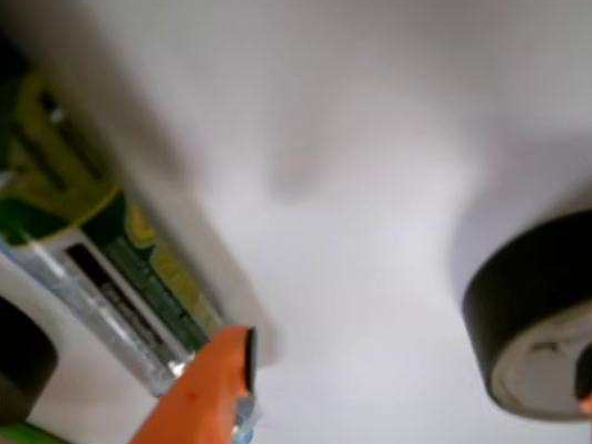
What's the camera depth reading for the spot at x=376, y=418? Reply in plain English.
I'd say 13.2cm.
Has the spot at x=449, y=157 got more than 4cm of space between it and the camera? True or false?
True
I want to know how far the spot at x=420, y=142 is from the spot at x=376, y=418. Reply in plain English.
Straight line: 10.6cm.
